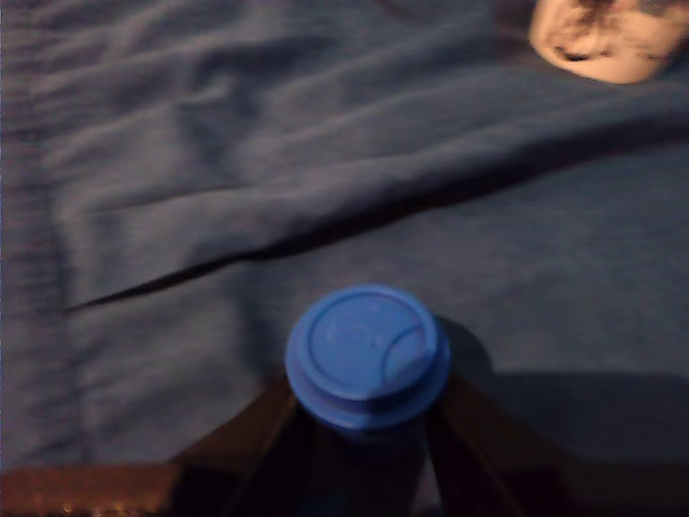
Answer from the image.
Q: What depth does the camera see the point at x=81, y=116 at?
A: The point at x=81, y=116 is at a depth of 18.0 cm.
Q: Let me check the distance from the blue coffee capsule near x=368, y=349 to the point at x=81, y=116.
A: The distance separating the blue coffee capsule near x=368, y=349 and the point at x=81, y=116 is roughly 14.8 cm.
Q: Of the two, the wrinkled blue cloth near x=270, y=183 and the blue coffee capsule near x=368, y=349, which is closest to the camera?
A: The wrinkled blue cloth near x=270, y=183 and the blue coffee capsule near x=368, y=349 differ in depth, and the closer of them is the blue coffee capsule.
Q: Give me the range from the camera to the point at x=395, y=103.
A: Seen from the camera, the point at x=395, y=103 lies at a depth of 21.3 cm.
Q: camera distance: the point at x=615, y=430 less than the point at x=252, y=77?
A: yep
